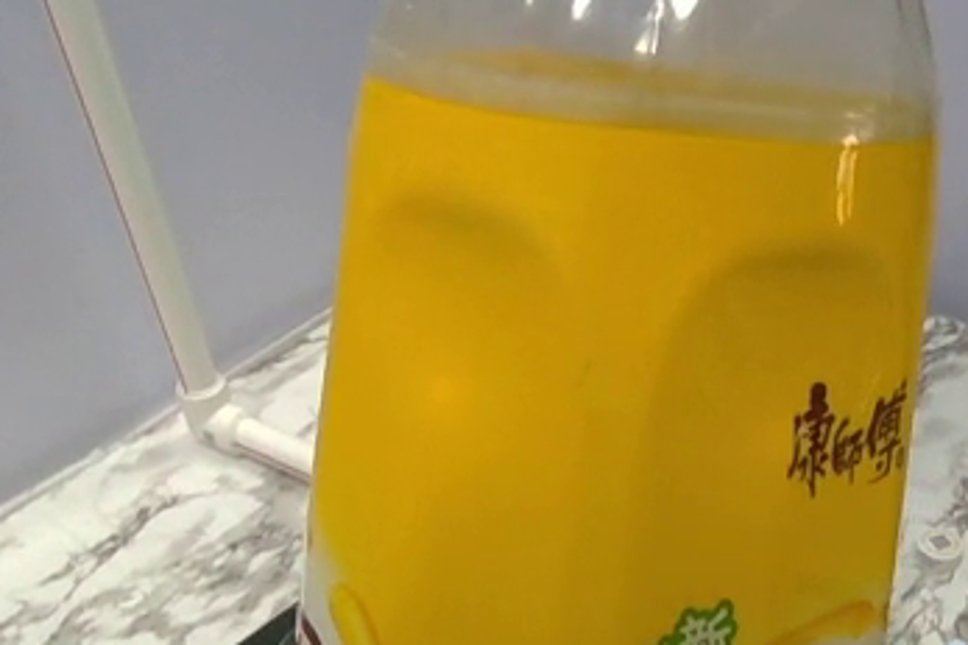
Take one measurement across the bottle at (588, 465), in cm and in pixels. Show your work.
Real span ≈ 4.9 cm
Opposite edges: (321, 434), (903, 502)
Span in the image = √((903 - 321)² + (502 - 434)²) = 586 px
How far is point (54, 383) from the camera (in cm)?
73.8
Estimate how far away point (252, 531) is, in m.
0.72
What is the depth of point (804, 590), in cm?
8.5
